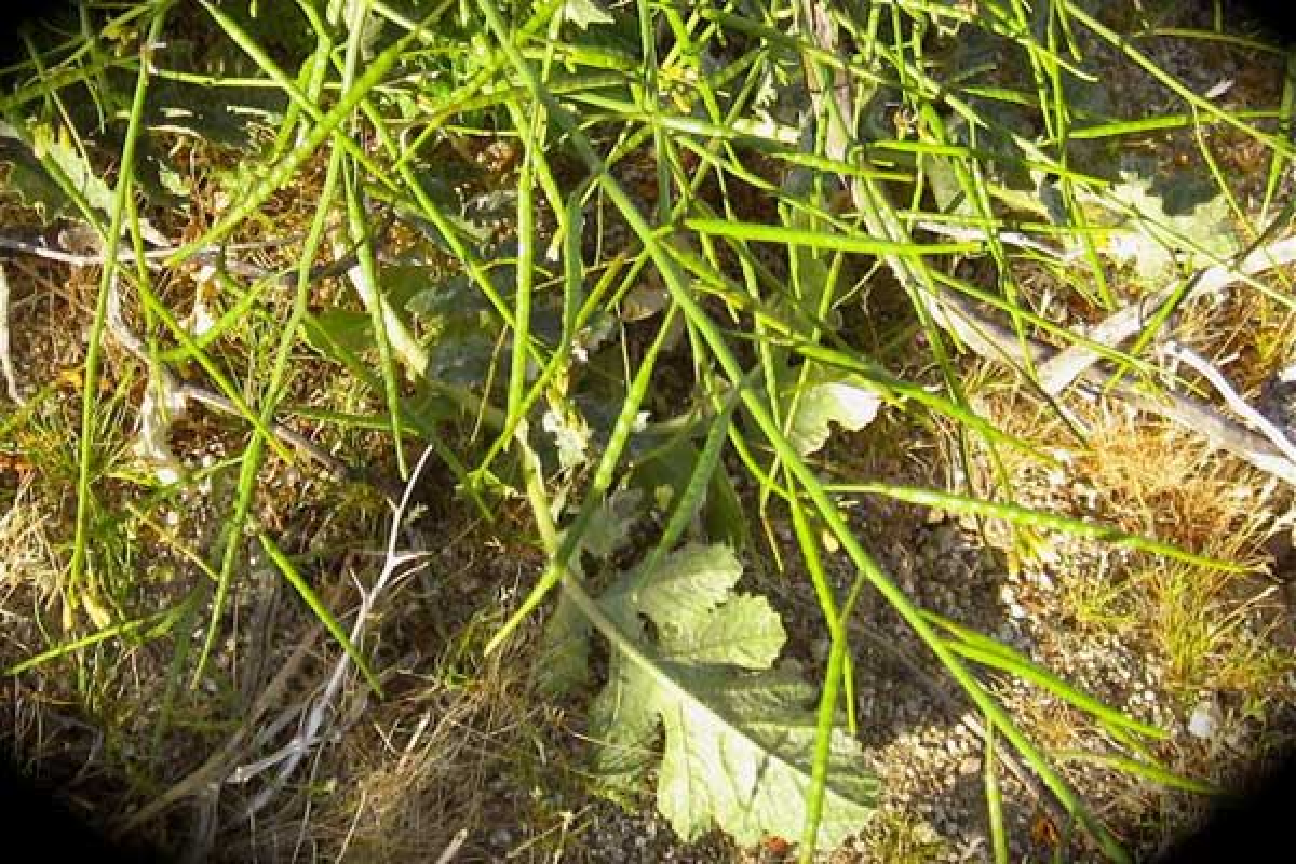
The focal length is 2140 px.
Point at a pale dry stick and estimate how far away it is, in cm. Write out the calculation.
Location: (338, 668)
Edge pixels: (251, 815), (433, 448)
Apparent size = √((433 − 251)² + (815 − 448)²) = 410 px
Actual size ≈ 13.1 cm
Depth = focal length × actual size ÷ apparent size = 2140 × 13.1 ÷ 410 = 68.4 cm
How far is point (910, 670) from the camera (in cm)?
73.0
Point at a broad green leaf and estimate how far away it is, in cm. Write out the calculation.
Location: (716, 707)
Edge pixels: (625, 575), (826, 847)
Apparent size = √((826 − 625)² + (847 − 575)²) = 338 px
Actual size ≈ 10.8 cm
Depth = focal length × actual size ÷ apparent size = 2140 × 10.8 ÷ 338 = 68.4 cm
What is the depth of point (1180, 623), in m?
0.738
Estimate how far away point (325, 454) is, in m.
0.702
